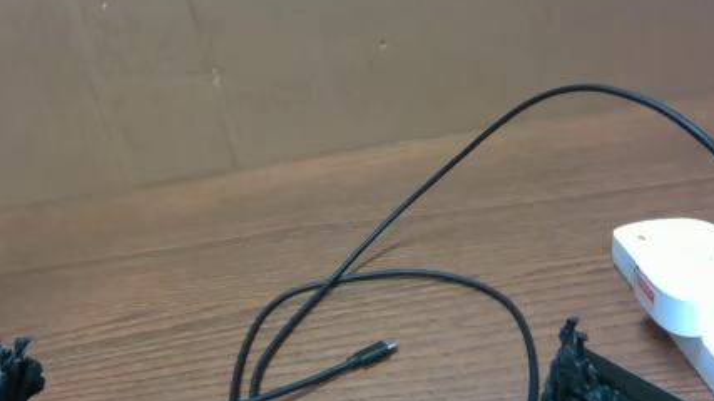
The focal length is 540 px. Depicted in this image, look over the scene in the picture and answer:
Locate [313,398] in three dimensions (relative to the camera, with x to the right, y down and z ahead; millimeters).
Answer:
(-27, 118, 330)

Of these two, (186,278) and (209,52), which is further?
(209,52)

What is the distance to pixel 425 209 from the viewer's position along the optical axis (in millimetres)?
498

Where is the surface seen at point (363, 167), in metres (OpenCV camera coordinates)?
(0.005, -0.036, 0.592)

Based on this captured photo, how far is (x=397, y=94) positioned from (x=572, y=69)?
0.184 metres

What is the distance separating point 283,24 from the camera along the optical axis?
573 millimetres

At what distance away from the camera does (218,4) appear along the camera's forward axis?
0.562m

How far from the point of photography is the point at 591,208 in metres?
0.458

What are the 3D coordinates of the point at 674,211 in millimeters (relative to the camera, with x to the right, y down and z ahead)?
(234, 7, 435)

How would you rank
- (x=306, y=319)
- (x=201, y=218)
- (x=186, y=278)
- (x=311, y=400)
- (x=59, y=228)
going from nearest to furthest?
(x=311, y=400), (x=306, y=319), (x=186, y=278), (x=201, y=218), (x=59, y=228)

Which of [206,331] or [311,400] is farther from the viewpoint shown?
[206,331]

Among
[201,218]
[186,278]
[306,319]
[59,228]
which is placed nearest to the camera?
[306,319]

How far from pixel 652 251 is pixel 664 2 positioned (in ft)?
1.163

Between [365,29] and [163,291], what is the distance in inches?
13.29

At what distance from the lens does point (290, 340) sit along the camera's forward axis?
37.7 cm

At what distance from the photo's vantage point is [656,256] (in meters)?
0.320

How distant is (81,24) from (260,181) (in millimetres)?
271

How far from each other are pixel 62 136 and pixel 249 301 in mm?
386

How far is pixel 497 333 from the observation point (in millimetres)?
355

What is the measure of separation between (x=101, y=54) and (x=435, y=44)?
376 millimetres

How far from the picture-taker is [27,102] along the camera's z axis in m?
0.611

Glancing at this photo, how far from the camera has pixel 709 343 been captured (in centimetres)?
29.3

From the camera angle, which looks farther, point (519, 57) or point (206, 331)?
point (519, 57)
